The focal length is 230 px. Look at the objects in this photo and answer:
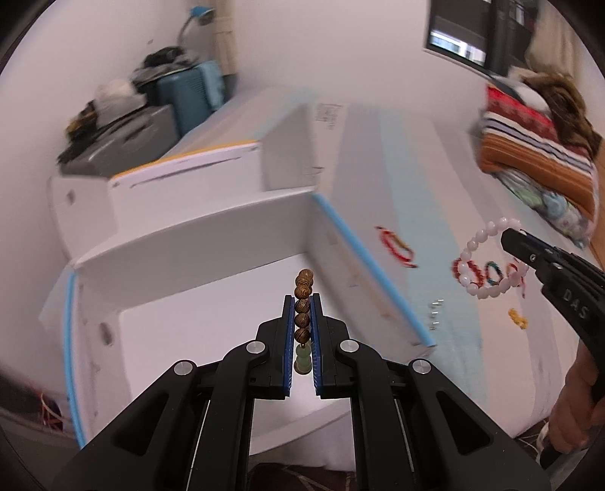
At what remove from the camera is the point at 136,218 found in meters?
0.388

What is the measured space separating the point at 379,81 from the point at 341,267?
1.120 meters

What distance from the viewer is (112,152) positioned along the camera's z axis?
1.553 ft

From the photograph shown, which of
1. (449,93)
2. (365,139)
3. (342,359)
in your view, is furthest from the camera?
(449,93)

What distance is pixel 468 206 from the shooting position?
1.775 ft

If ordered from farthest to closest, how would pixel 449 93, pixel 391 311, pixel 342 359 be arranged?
1. pixel 449 93
2. pixel 391 311
3. pixel 342 359

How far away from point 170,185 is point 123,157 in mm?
341

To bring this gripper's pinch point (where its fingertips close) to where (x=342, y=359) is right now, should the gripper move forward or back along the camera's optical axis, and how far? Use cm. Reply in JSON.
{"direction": "back", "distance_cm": 5.6}

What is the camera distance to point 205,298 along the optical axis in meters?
0.309

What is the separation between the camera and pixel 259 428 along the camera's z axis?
204mm

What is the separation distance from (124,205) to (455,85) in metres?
1.456

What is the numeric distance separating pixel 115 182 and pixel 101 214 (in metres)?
0.094

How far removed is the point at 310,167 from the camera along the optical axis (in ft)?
0.949

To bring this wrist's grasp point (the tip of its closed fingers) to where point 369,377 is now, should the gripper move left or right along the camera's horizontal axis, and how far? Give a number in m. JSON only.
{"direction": "right", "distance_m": 0.021}

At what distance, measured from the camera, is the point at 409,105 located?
953 mm

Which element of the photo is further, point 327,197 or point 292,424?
point 327,197

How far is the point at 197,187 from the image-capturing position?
0.432m

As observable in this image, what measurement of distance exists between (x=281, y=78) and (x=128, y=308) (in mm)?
1225

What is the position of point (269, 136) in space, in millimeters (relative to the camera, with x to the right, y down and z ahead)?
(-61, -215, 410)

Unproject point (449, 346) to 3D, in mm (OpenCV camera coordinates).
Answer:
(226, 149, 276)

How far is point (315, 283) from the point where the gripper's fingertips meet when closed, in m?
0.211

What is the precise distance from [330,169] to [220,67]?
33.96 inches

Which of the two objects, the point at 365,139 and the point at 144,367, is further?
the point at 365,139

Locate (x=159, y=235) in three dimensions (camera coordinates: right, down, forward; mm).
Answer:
(-160, -14, 230)

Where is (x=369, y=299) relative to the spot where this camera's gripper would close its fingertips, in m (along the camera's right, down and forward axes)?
(0.075, 0.021, 0.110)

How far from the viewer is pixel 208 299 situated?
308mm

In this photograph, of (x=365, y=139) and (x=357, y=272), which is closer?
(x=357, y=272)
